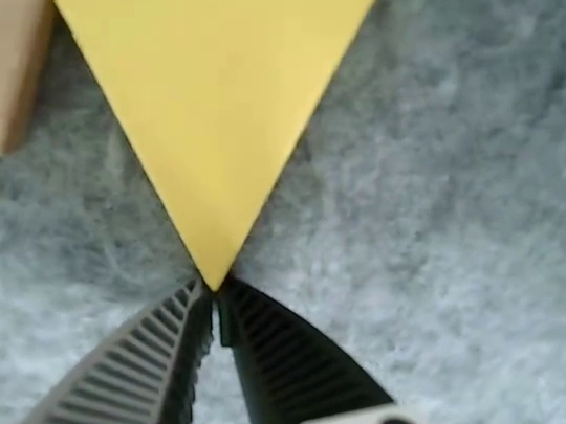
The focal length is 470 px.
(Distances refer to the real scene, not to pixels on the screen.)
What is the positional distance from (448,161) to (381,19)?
0.039 metres

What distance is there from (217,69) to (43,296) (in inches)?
2.84

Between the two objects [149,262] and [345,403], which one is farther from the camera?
[149,262]

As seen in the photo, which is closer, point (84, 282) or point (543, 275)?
point (84, 282)

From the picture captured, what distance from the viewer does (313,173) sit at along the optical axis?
0.393ft

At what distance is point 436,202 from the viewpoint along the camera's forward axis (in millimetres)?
127

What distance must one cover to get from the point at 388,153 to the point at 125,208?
0.066 meters

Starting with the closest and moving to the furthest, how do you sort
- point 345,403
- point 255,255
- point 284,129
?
1. point 345,403
2. point 284,129
3. point 255,255

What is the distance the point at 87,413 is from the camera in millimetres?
80

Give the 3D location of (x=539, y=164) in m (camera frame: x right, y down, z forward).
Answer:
(0.067, -0.012, 0.127)

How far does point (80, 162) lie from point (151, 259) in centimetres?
2.9

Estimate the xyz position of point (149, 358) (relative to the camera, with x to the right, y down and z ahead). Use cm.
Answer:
(-2.7, 3.0, 9.4)

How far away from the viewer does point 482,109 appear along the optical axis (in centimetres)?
11.8

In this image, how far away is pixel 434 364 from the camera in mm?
149

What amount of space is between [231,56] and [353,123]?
34 millimetres

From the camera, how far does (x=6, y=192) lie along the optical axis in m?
0.107

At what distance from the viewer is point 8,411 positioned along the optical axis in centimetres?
13.0

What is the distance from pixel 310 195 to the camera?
12.2 cm

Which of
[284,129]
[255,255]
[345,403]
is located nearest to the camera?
[345,403]

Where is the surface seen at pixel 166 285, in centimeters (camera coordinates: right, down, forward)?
(-3.1, 1.9, 12.3)

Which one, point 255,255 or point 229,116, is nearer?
point 229,116

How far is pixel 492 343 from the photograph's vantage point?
0.149m

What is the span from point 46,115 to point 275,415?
0.079 m
